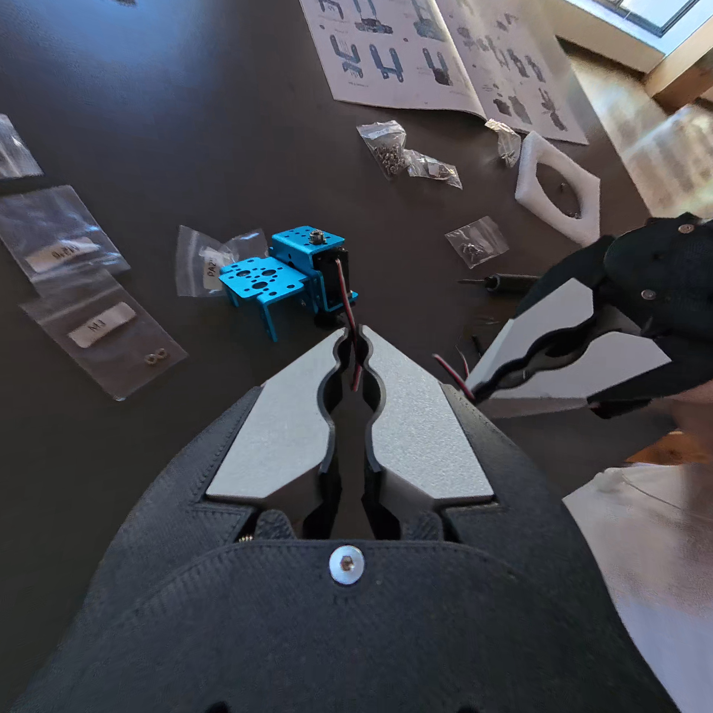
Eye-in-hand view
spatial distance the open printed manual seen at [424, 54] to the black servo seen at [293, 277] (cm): 36.2
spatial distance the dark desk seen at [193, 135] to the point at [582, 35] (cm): 521.4
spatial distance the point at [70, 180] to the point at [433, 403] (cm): 23.8
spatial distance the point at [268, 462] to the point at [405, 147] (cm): 32.9
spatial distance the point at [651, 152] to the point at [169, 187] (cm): 512.0
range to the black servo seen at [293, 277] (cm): 15.7
